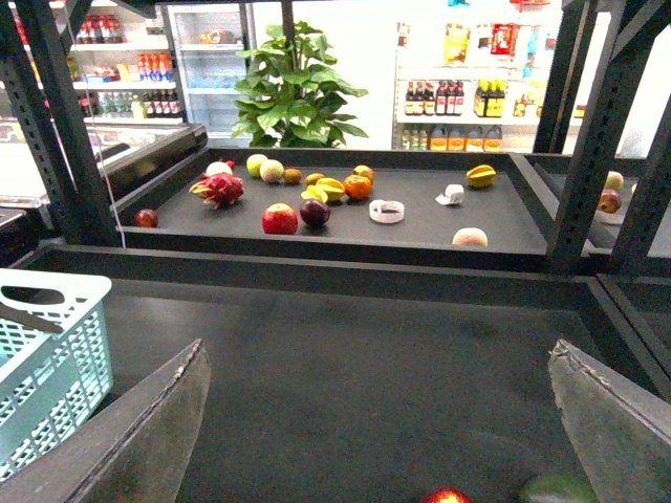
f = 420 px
### Does the red fruit located at (220, 189) measure wider than 120 millimetres across? (Y/N)
N

### What is the longest dimension of the red fruit located at (220, 189) in mm? No need to be exact. Don't use digits.
one hundred thirty-nine millimetres

### Estimate the camera's range to the red fruit located at (220, 189). In mm, please. No need to be exact. Don't use digits.
one thousand two hundred forty-seven millimetres

### Distance of the red fruit located at (220, 189) relative to the basket located at (55, 374) in mm? No need to be exact. Don't use digits.
eight hundred twenty millimetres

### What's the z-distance of the basket from the camera in mm? No need to be exact. Don't use digits.
five hundred four millimetres

